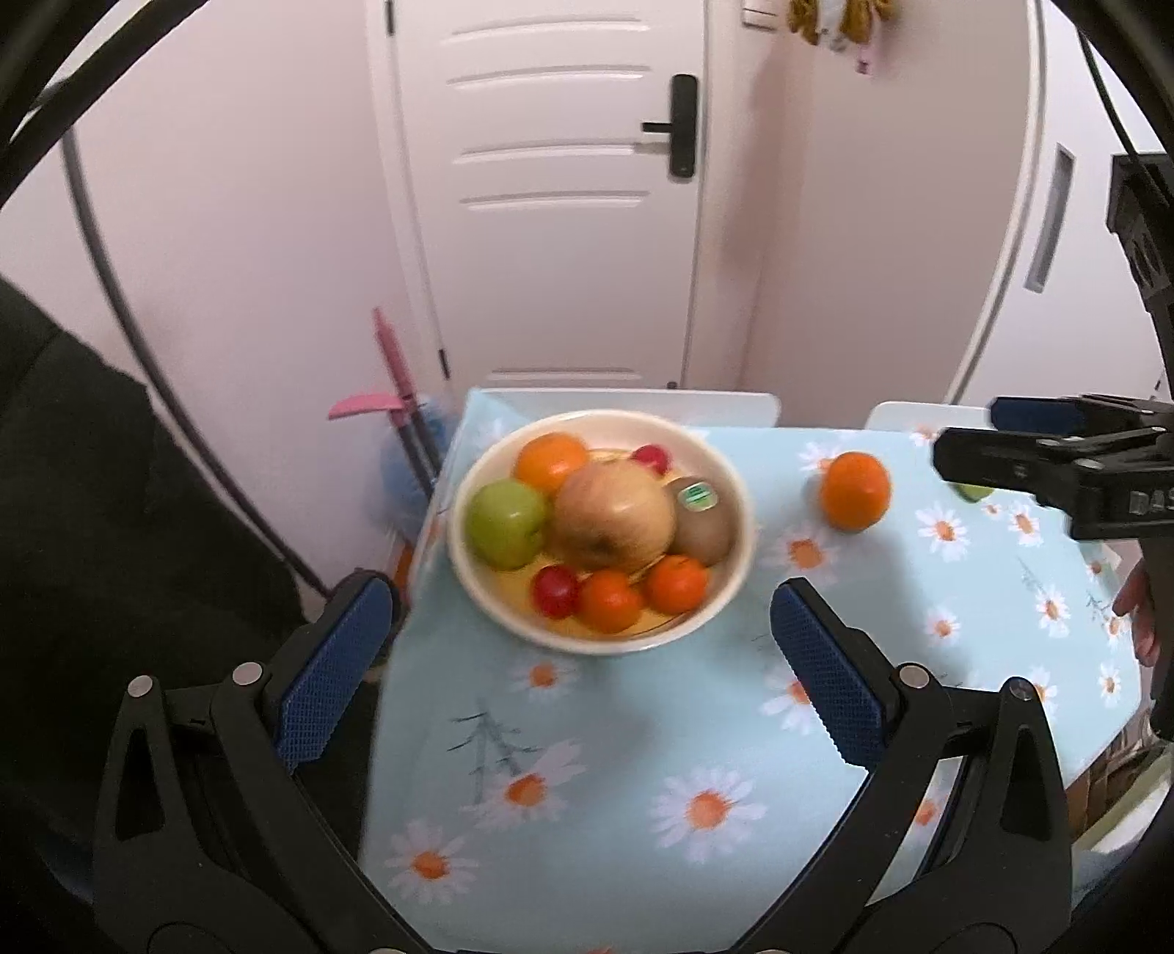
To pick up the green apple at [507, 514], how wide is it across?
About 49 millimetres
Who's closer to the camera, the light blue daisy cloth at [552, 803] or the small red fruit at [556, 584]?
The light blue daisy cloth
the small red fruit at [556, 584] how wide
About 28 millimetres
